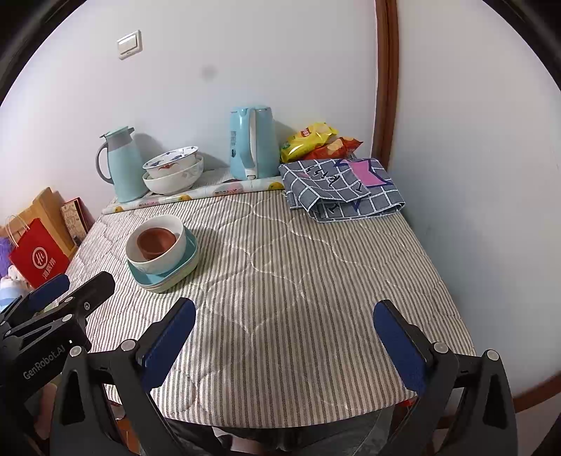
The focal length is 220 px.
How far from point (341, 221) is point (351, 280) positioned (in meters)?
0.152

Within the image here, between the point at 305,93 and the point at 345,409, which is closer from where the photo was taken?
the point at 345,409

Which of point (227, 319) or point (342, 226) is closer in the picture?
point (227, 319)

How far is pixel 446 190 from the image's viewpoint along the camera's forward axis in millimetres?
413

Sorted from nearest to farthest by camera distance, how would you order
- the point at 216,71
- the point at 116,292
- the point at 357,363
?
the point at 357,363, the point at 116,292, the point at 216,71

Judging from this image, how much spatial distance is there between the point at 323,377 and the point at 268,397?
7.4cm

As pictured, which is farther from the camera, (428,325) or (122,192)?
(122,192)

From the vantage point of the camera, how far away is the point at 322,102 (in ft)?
1.905

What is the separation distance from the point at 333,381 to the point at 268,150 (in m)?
0.527

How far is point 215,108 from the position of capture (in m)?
0.556

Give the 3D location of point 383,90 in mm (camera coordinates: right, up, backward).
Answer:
(316, 477, -520)

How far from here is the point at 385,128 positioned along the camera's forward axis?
607 millimetres

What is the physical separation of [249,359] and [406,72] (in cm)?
78.5

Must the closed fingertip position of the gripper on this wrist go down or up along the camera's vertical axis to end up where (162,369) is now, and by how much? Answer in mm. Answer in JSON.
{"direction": "down", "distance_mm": 19}

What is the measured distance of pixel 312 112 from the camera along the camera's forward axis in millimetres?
601

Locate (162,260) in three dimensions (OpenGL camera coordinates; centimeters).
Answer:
(-19.3, -3.4, -29.9)

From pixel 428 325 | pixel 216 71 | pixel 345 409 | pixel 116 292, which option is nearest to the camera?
pixel 345 409

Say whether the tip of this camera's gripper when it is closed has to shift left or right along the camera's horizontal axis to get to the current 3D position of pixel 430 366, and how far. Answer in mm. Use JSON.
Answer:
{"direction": "right", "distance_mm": 53}

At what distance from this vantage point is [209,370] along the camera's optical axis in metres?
0.241

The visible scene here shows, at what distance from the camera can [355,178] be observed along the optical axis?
485mm

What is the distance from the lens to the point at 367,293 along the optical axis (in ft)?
1.052

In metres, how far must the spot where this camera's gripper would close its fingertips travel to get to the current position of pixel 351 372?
0.194

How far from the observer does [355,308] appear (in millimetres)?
303

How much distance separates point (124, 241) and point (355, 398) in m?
0.578

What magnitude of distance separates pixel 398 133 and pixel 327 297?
0.582m

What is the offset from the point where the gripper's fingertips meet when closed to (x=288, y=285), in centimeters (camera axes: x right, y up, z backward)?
(0.4, -3.8, -21.1)

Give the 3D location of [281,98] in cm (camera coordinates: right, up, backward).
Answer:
(-1.1, 43.1, -56.4)
